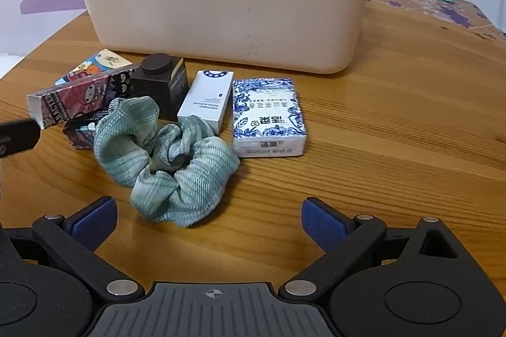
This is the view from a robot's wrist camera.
Input: If a strip of tape covers one side edge of the picture far enough to hide the green scrunchie but not the blue-and-white tissue pack, which edge is it on: left or right?
(A) right
(B) left
Output: B
Input: Which direction, left or right, must x grow across the image so that the black cube at pixel (159, 85) gets a larger x than the blue-and-white tissue pack?
(A) right
(B) left
Output: B
Input: To slide the green scrunchie toward the centre of the photo, which side of it should I push, right or left?
(A) right
(B) left
Output: B
